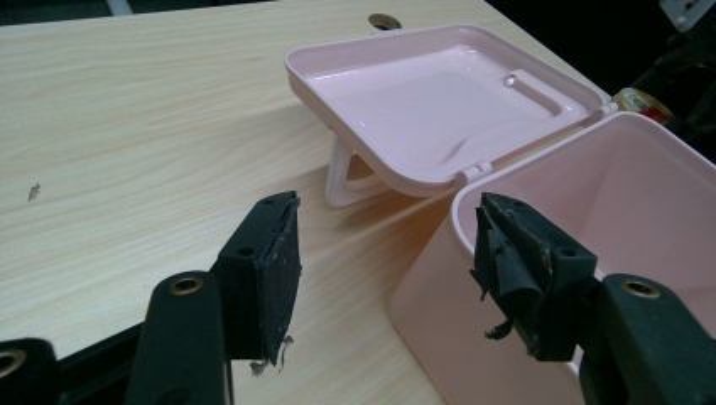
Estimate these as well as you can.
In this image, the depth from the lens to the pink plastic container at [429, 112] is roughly 10.9 inches.
